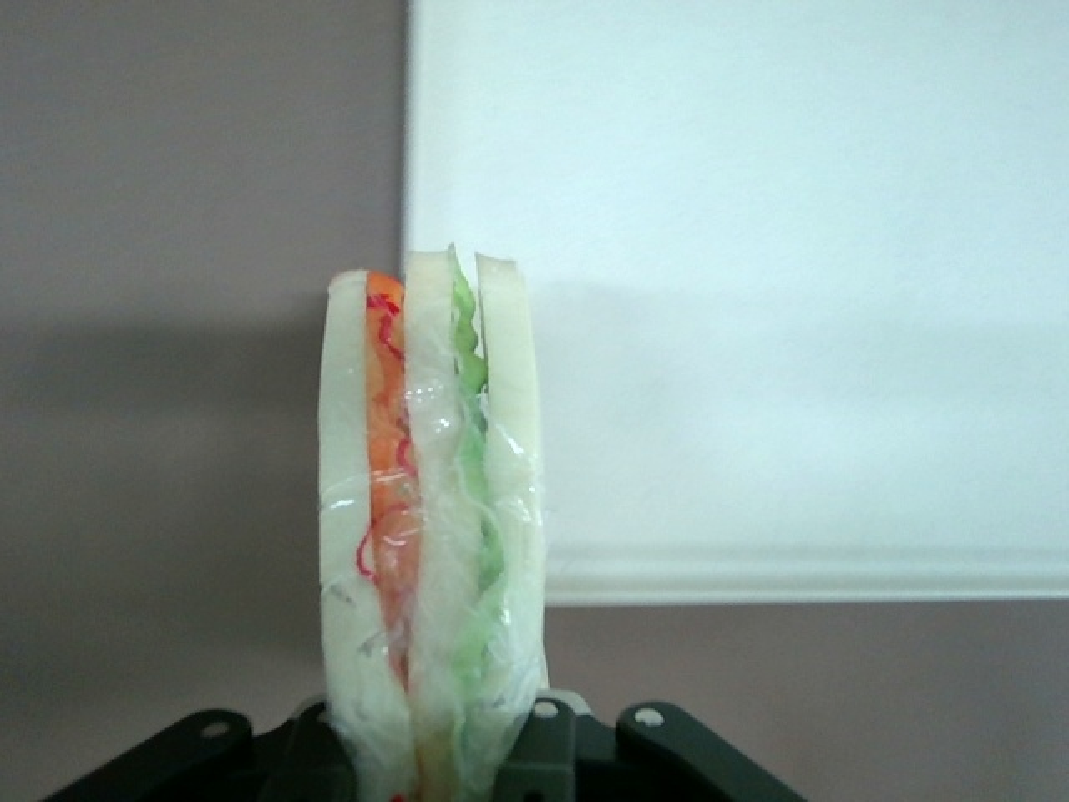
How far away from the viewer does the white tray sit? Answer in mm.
247 mm

